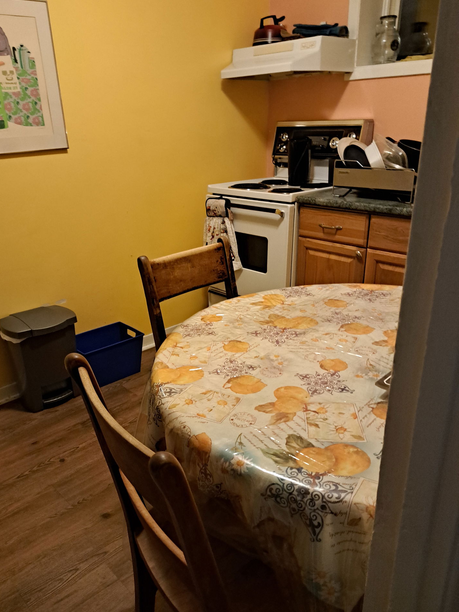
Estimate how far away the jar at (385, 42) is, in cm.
232.1
